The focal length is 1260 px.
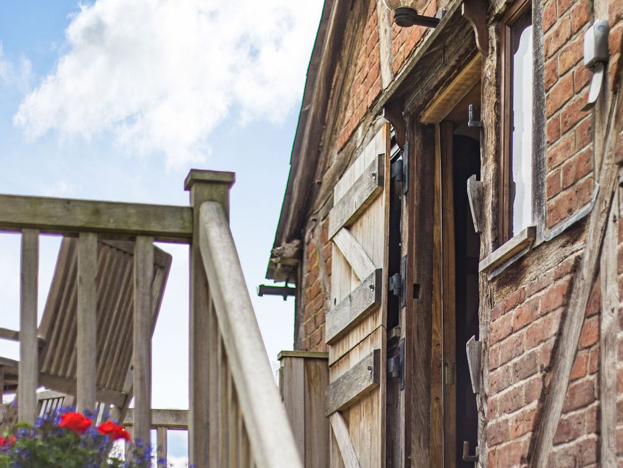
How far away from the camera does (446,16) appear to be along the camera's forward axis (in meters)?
5.62

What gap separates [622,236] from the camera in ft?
12.8

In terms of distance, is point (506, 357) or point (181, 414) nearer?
point (506, 357)

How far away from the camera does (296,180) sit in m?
8.50

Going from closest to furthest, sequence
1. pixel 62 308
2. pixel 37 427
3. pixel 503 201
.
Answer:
pixel 37 427
pixel 62 308
pixel 503 201

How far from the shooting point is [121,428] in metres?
3.06

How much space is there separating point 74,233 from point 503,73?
95.2 inches

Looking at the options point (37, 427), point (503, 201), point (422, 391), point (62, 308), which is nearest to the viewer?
point (37, 427)

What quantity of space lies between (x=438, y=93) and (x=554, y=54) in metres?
1.57

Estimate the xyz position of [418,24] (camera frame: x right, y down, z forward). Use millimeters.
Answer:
(503, -988, 5914)

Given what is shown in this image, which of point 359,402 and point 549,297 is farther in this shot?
point 359,402

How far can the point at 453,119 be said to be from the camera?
20.9 feet

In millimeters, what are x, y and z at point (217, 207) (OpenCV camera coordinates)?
(-251, -70, 3395)

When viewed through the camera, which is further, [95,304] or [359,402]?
[359,402]

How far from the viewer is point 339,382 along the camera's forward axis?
7047 mm

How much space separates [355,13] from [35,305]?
486cm

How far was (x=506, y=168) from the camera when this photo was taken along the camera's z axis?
5.10 meters

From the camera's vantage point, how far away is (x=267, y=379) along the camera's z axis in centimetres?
263

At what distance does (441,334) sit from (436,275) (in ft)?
0.94

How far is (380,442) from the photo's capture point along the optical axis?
6.21 metres

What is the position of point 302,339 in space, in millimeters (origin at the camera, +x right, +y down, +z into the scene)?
(-61, 694, 8386)

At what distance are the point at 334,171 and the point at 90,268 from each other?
4670mm

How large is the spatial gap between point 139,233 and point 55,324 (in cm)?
105
